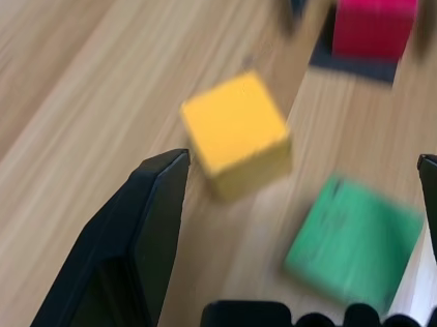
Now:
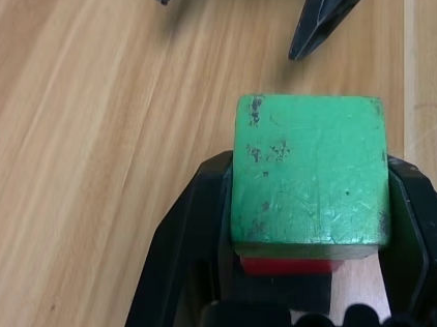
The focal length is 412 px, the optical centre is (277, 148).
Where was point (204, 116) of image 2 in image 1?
out of view
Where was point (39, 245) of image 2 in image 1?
[174, 22]
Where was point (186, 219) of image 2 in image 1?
on the gripper
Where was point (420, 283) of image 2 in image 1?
on the gripper
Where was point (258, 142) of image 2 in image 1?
moved
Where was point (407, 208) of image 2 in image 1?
on the gripper
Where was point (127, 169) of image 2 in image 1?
out of view
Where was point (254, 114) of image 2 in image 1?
moved
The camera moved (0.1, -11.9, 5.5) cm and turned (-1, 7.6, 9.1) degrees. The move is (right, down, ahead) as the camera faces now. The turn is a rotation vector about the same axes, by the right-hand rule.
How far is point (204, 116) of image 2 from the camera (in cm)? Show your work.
Match in image 1: out of view, so can't triangulate
Estimated depth ≈ 22.8 cm
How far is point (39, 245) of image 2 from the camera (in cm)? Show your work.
Match in image 1: (174, 22)
Lens distortion: small
Without the rotation = (174, 22) rotated by (1, -7.6, -9.1) degrees = (92, 31)
Parallax in y = 31 - 245 = -214 px
Pixels from centre = 31 - 148 = -117 px
Depth = (focal length × move down - pixels from centre × move ahead) / parallax = (412 × (-11.9) - (-117) × 5.5) / (-214) = (-4902.8 - (-643.5)) / (-214) = -4259.3 / (-214) = 19.9 cm
